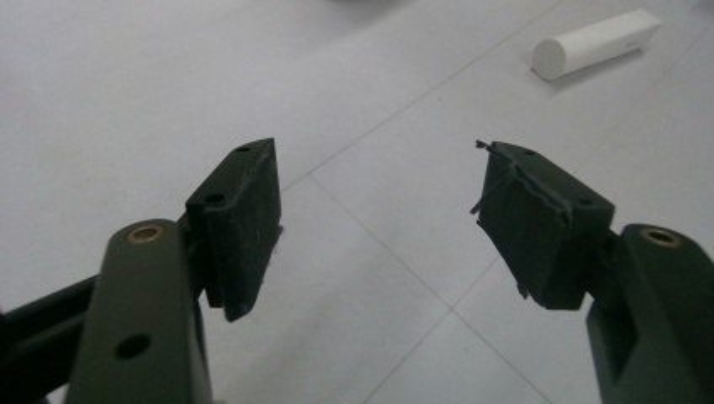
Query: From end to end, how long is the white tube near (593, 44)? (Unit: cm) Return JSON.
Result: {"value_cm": 9.2}
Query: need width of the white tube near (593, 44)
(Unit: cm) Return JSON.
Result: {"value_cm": 2.3}
